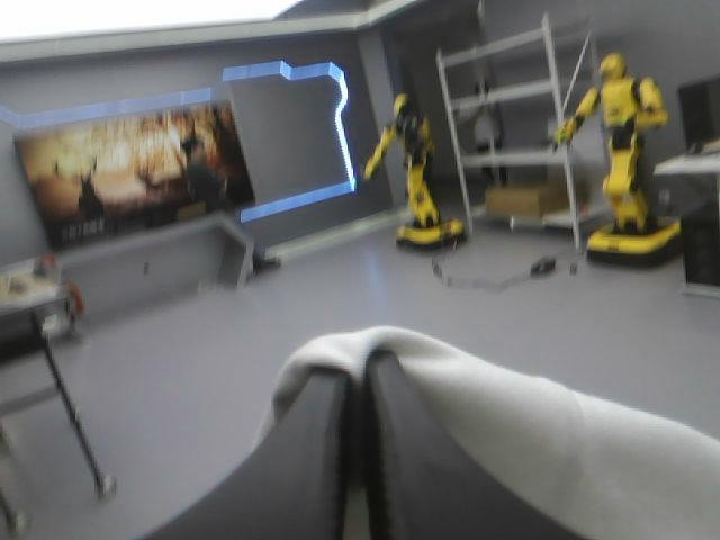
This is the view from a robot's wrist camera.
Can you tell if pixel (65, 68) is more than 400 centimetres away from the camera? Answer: No
